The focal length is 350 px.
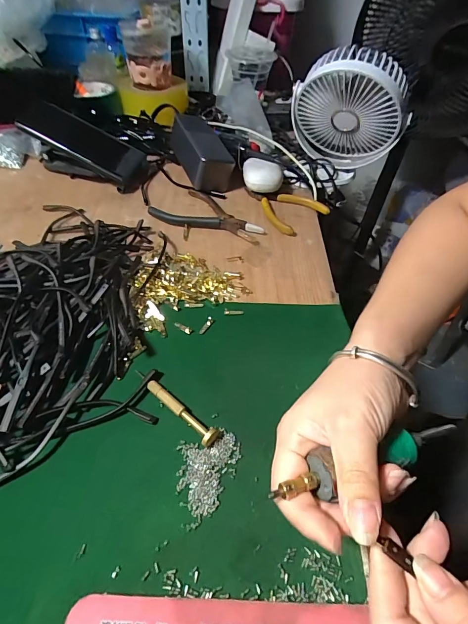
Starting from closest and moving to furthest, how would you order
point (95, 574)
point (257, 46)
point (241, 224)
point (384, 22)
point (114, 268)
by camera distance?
point (95, 574) < point (114, 268) < point (241, 224) < point (257, 46) < point (384, 22)

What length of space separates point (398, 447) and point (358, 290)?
48.94 inches

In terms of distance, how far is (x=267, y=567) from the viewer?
225 mm

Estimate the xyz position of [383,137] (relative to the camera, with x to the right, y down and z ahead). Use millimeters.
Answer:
(214, -249, 502)

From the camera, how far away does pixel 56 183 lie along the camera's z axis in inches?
20.69

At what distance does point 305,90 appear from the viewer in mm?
478

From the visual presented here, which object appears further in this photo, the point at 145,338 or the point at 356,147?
the point at 356,147

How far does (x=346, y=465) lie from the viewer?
0.18 metres

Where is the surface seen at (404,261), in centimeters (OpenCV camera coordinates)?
(13.6, -4.0, 28.0)

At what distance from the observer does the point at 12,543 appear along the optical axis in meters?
0.23

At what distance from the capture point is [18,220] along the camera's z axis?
0.46 metres

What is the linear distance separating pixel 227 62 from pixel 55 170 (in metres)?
0.36

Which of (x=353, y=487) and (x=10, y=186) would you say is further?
(x=10, y=186)

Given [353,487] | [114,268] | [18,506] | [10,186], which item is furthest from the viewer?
[10,186]

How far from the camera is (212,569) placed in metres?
0.22

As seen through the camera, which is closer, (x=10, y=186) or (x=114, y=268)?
(x=114, y=268)

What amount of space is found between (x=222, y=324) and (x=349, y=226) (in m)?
1.21

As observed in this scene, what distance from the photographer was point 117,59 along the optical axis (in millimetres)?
697

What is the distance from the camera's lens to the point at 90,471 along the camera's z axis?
0.851ft

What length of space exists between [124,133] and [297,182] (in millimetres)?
300

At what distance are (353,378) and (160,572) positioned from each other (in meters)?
0.17

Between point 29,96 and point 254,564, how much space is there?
2.112ft

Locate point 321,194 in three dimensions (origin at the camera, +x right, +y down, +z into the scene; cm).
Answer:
(13.3, -17.8, 53.4)
